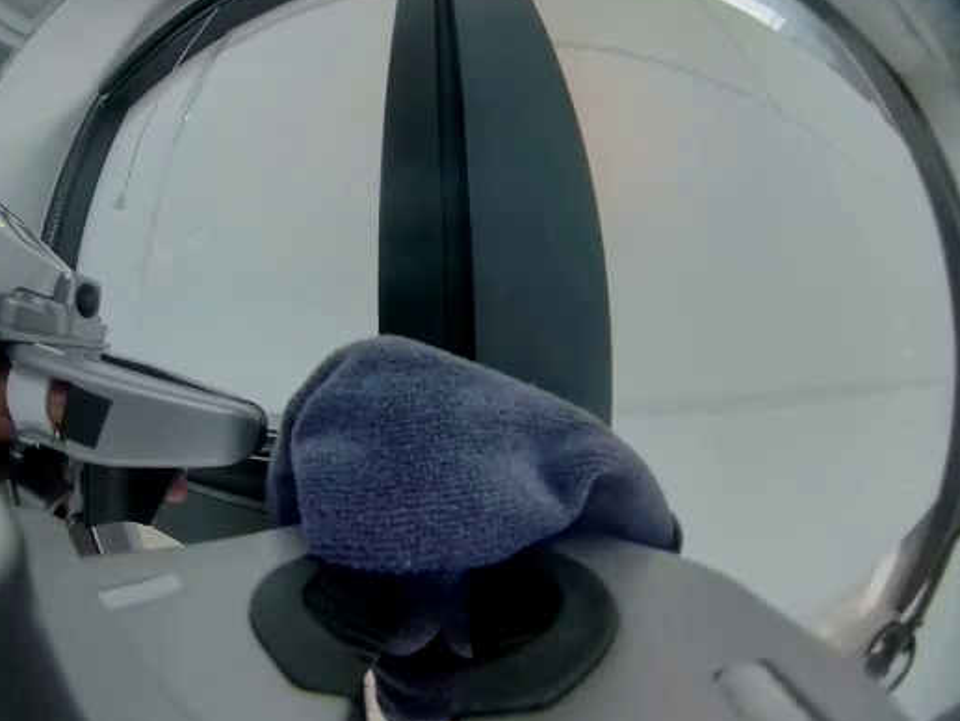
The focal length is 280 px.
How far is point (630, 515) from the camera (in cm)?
6.8
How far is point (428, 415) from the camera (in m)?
0.069
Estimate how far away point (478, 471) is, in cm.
6.5
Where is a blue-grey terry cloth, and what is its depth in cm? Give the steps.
Pixel: (413, 459)
Opposite edges: (467, 362), (475, 566)
Apparent size = sqrt((475 - 467)^2 + (566 - 362)^2) = 204 px
Physical size: about 5.2 cm
Depth = focal length * physical size / apparent size = 280 * 5.2 / 204 = 7.1 cm
